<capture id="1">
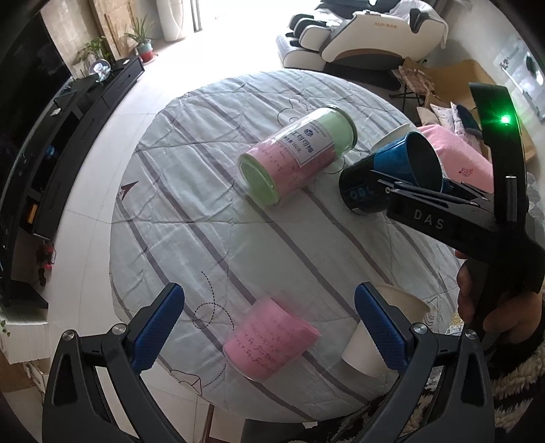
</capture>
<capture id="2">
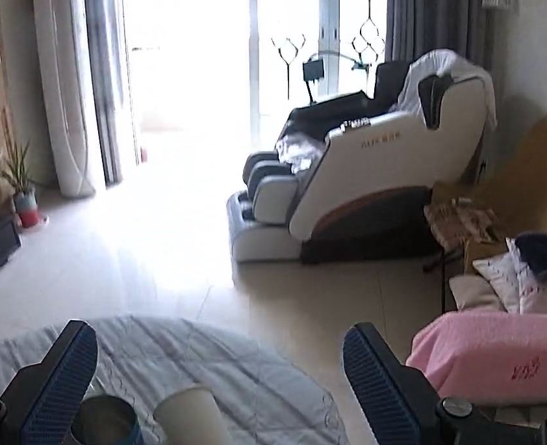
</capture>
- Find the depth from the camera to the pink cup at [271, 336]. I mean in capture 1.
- 14.8 centimeters
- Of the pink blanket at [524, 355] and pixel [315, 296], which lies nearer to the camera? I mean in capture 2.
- The pink blanket at [524, 355]
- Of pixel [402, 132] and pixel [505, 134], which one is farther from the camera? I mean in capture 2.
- Pixel [505, 134]
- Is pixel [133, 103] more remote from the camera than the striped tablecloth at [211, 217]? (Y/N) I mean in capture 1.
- Y
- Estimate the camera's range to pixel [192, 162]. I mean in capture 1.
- 24.1 centimeters
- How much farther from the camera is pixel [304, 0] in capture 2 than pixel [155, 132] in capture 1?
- 219.7 centimeters
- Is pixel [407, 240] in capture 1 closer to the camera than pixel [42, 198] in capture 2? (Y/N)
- Y
